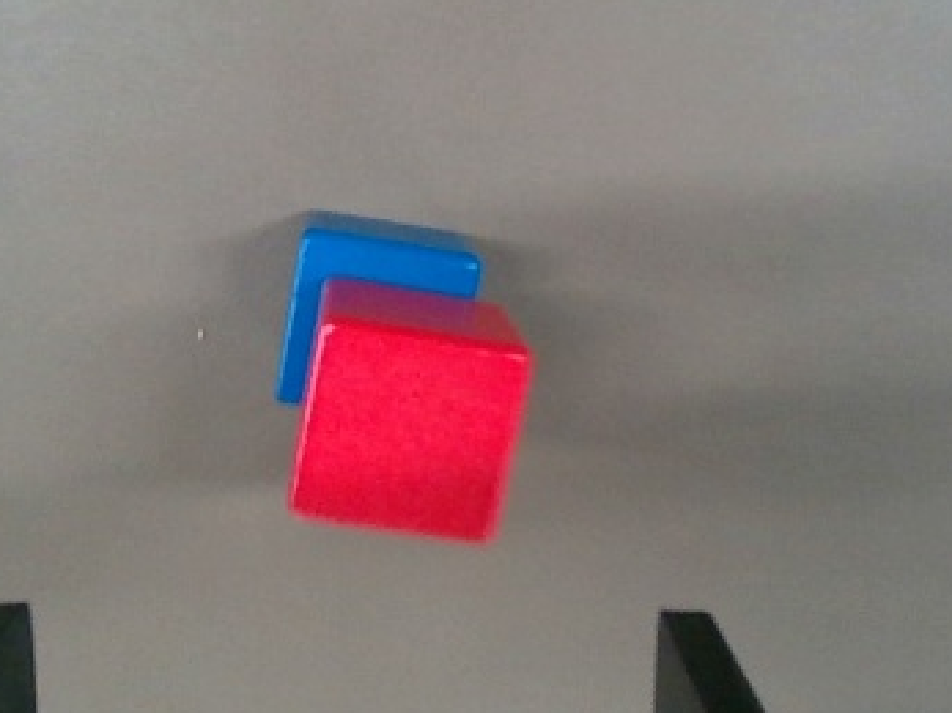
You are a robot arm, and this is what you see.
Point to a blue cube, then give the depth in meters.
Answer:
<382, 256>, 0.289 m
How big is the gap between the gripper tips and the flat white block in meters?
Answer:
not visible
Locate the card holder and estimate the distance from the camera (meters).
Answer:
not in view
